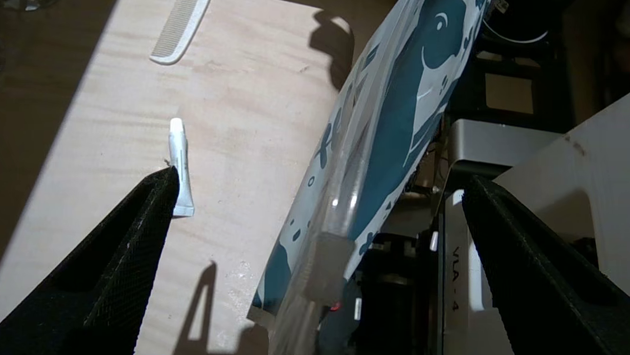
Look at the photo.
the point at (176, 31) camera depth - 31.6 cm
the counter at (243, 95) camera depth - 30.5 cm
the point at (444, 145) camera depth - 45.1 cm
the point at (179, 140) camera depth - 26.9 cm
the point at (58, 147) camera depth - 26.4 cm
